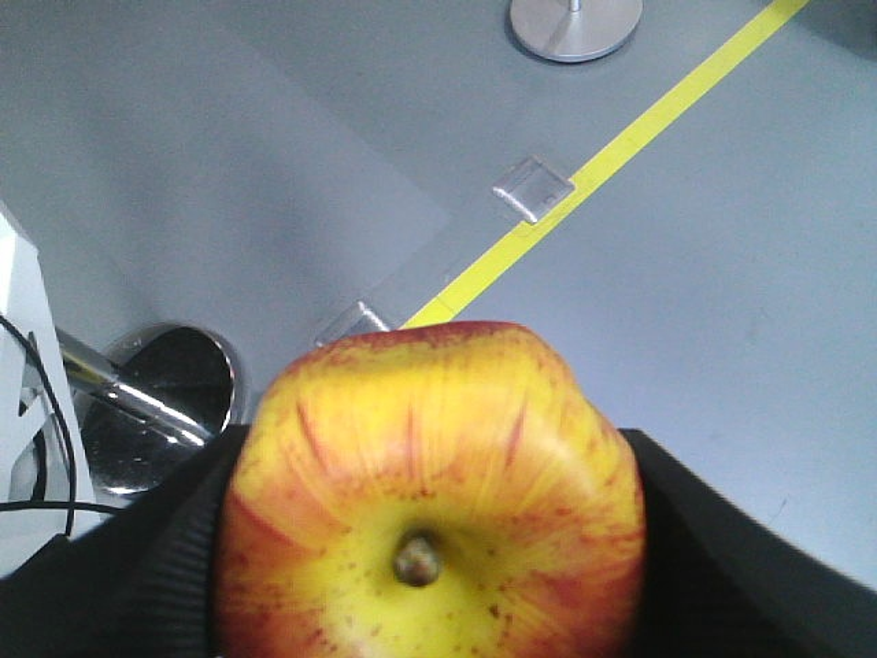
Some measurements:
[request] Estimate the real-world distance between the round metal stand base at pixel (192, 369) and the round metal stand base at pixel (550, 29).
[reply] 100 centimetres
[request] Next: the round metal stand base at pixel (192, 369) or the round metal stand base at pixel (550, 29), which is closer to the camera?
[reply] The round metal stand base at pixel (192, 369)
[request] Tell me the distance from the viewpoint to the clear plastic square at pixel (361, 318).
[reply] 123 centimetres
